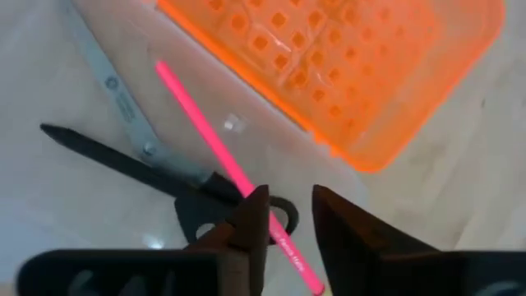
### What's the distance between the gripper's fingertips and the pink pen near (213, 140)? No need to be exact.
It measures 7 centimetres.

